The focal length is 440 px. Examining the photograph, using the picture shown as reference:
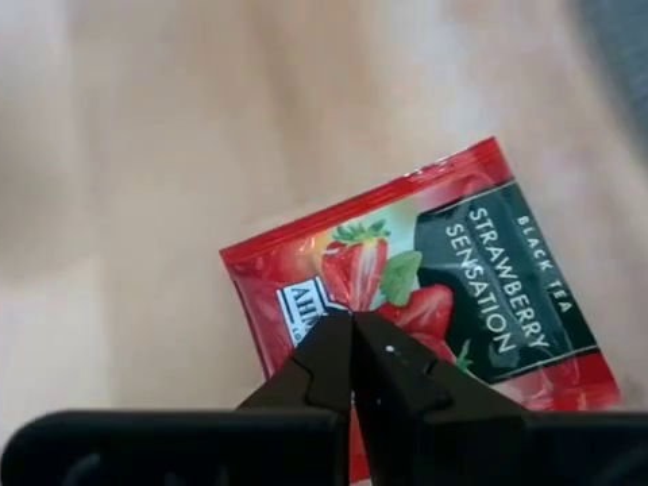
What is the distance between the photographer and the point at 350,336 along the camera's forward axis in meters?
0.087

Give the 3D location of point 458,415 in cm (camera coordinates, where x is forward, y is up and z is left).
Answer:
(5.8, -2.3, -1.8)

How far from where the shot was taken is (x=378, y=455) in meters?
0.081

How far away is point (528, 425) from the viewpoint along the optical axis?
0.037m

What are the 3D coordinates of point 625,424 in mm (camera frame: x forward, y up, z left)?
(36, -15, -25)

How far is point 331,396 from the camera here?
0.063 metres

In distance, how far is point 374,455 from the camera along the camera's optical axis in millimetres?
83

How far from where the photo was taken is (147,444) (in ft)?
0.115

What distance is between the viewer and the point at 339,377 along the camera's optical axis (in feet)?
0.230

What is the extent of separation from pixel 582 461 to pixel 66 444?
43 mm

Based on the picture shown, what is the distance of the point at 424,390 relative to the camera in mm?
66

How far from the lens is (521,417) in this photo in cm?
3.8

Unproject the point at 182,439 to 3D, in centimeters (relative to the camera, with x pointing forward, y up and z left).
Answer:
(3.5, -1.6, 1.1)
